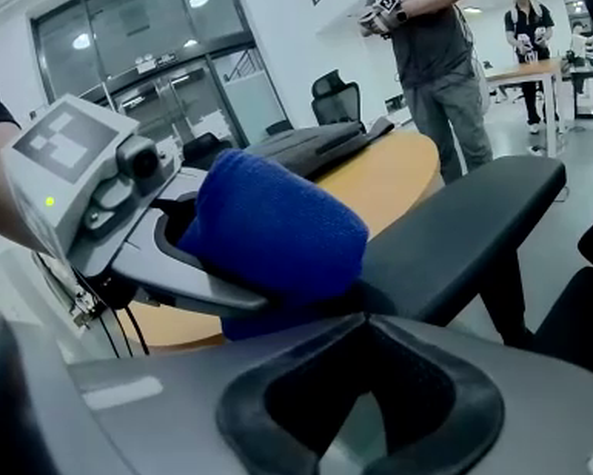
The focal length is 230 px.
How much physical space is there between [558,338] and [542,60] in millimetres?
2427

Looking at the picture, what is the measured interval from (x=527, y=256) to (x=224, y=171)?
134.8 cm

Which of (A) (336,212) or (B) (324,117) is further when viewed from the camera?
(B) (324,117)

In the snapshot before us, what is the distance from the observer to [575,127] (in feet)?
3.555

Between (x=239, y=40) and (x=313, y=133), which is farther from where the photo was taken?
(x=239, y=40)

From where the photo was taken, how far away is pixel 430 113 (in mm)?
901

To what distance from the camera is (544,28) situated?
0.705 meters

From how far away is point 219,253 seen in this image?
128mm

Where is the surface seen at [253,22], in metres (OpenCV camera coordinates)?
(-1.023, -3.586, 3.137)

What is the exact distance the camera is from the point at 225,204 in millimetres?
111

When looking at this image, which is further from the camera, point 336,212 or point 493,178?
point 493,178

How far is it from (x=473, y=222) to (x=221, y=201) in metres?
0.157

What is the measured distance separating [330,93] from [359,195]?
62.64 inches

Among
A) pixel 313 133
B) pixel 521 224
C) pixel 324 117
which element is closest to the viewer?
pixel 521 224

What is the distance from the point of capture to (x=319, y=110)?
5.827 feet

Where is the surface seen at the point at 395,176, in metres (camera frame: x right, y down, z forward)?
(0.186, -0.116, 0.406)

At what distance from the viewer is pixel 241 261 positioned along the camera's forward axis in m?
0.124

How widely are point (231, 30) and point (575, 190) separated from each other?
16.993 feet

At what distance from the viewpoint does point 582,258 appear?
562mm

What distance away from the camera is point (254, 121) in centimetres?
384.9

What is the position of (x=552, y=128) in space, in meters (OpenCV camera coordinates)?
(1.604, -0.666, 0.790)

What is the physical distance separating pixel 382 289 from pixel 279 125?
4.257 meters

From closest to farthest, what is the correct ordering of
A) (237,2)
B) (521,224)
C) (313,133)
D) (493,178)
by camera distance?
(521,224) → (493,178) → (313,133) → (237,2)
